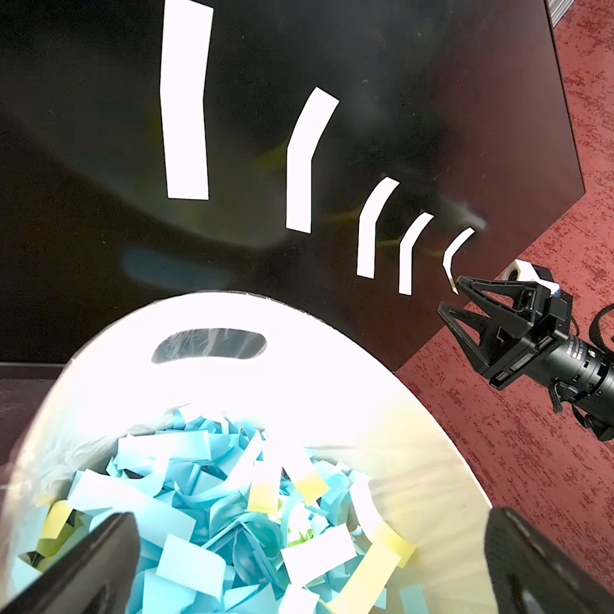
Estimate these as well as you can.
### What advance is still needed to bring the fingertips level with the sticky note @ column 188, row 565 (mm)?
49 mm

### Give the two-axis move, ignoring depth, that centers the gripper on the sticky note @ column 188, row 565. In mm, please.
63 mm left; 97 mm down

